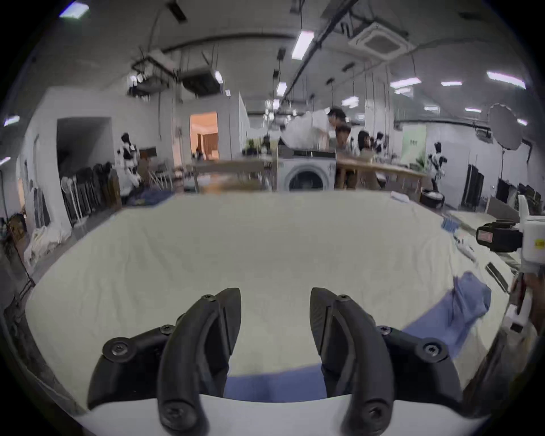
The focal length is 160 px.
The point at (140, 152) sits 3.49 metres from the camera.
Between the point at (374, 280) and the point at (345, 176), the more distant from the lens is the point at (345, 176).
From the viewpoint of this photo, the point at (184, 150) is 5.39 metres away.
Of the point at (155, 135) and the point at (202, 191), the one sitting further away is the point at (155, 135).
The straight-line distance between the point at (345, 176) and the point at (230, 224) is 2.13 metres.
The point at (230, 224) lies at roughly 0.57 metres from the camera.
A straight line from the point at (140, 152) to the point at (155, 135) would be 1.35 metres long.
